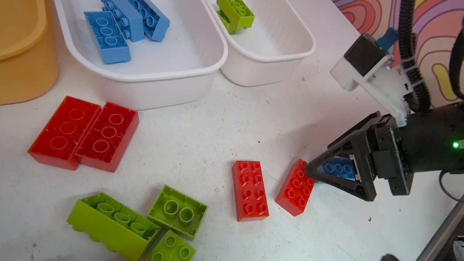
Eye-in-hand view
the red lego located at x=248, y=183 grasp width	0.03 m.
foreground pick, the red lego located at x=248, y=183 vs the green brick located at x=104, y=218	The green brick.
depth of the green lego located at x=176, y=212	0.20 m.
the green brick located at x=104, y=218 aperture needed	0.04 m.
longest extent of the red lego located at x=248, y=183	0.06 m.
Euclidean distance the green brick located at x=104, y=218 to the red lego located at x=248, y=183	0.14 m.
